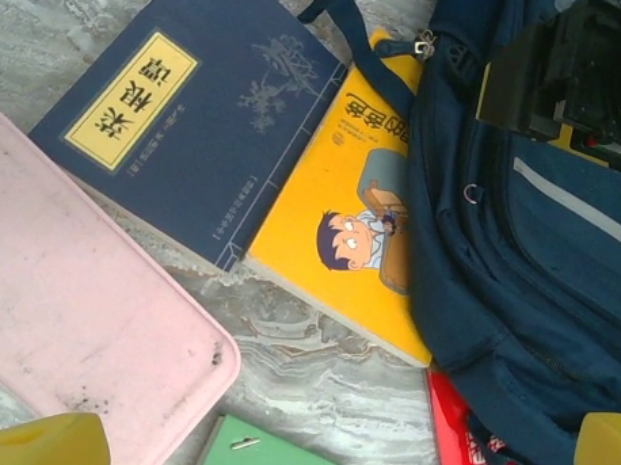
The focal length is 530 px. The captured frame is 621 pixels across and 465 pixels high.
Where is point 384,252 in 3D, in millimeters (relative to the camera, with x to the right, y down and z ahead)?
(50, 14, 357)

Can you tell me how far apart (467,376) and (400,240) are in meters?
0.099

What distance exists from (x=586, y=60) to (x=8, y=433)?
26.3 cm

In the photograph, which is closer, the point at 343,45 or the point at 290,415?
the point at 290,415

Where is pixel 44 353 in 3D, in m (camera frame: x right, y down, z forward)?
(-0.124, 0.056, 0.250)

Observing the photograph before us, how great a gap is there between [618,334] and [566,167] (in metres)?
0.118

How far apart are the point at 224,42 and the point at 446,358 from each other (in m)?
0.251

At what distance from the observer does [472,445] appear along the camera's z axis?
351mm

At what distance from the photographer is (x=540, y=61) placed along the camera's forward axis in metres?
0.272

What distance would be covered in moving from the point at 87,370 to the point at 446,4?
34.5 centimetres

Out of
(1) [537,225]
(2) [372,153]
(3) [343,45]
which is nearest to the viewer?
(1) [537,225]

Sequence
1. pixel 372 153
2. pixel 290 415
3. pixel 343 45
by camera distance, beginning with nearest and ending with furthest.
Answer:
pixel 290 415
pixel 372 153
pixel 343 45

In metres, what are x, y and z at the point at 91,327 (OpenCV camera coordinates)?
(-0.106, 0.046, 0.261)

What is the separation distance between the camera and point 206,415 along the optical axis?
0.299 m

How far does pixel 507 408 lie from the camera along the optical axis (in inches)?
12.41

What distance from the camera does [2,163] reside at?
267mm

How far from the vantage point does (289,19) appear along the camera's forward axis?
1.249 feet

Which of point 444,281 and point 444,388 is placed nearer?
point 444,281

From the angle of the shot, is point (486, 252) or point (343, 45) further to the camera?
point (343, 45)

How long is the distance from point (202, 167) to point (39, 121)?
0.090m

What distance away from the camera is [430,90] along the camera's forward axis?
37.2 cm

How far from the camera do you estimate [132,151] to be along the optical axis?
0.311 metres

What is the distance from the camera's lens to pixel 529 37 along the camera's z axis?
0.274 meters
